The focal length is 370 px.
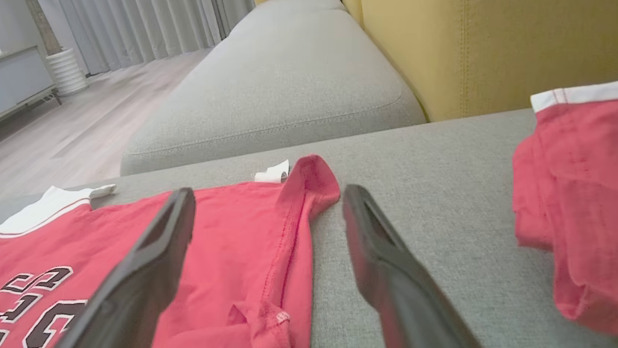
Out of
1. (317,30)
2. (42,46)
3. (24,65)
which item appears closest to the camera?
(317,30)

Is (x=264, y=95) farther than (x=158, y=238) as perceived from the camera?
Yes

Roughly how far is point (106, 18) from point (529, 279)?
4316 mm

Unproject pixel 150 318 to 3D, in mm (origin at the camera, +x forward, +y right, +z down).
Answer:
(75, -34, 31)

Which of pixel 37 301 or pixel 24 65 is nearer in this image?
pixel 37 301

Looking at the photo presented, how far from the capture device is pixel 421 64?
62.7 centimetres

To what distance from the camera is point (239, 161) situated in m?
0.433

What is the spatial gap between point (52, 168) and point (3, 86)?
1.258m

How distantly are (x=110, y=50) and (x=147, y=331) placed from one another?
4.397m

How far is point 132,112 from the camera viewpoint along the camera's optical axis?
215.9 cm

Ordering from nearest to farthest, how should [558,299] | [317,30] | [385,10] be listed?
[558,299] < [385,10] < [317,30]

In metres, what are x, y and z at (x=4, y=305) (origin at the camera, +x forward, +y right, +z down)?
(0.263, -0.243, 0.106)

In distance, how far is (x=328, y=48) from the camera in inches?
34.16

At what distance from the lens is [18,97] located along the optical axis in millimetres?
2389

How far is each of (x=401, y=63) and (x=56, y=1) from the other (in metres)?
4.077

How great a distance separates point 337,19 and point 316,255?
45.18 inches

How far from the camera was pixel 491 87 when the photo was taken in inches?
20.52

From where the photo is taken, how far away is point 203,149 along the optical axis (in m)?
0.616

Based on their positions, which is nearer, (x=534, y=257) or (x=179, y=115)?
(x=534, y=257)

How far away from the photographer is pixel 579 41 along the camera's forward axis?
1.576ft

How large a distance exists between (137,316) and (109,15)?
4.335 meters

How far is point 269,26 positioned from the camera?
138.8 cm

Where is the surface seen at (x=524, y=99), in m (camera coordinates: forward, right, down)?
(0.521, 0.286, -0.100)
